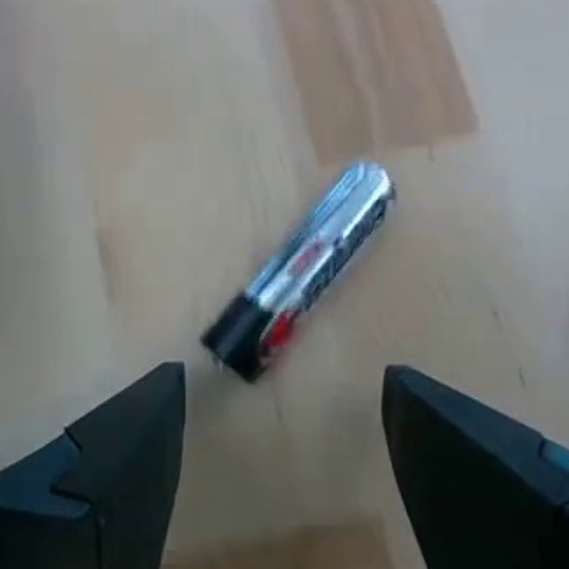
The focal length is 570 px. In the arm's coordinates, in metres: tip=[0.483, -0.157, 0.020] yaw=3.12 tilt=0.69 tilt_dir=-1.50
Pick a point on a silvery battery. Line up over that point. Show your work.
Silvery battery: pixel (303, 275)
Spot straight below the gripper: (288, 401)
Gap right in the image ≈ 0.004 m
Gap up in the image ≈ 0.024 m
Image right, in the arm's axes = (cos(yaw), sin(yaw)) = (cos(3.12), sin(3.12)) = (-1.000, 0.022)
Image up, in the arm's axes = (-sin(yaw), cos(yaw)) = (-0.022, -1.000)
Move = gap right × image right + gap up × image up = 0.004 × (-1.000, 0.022) + 0.024 × (-0.022, -1.000) = (-0.005, -0.024) m
Target = tip + move = (0.483, -0.157) + (-0.005, -0.024) = (0.478, -0.181) m
Length of the move = √((-0.005)² + (-0.024)²) = 0.025 m
Already lined up (within 0.02 m)? 0.025 ≥ 0.02, so no
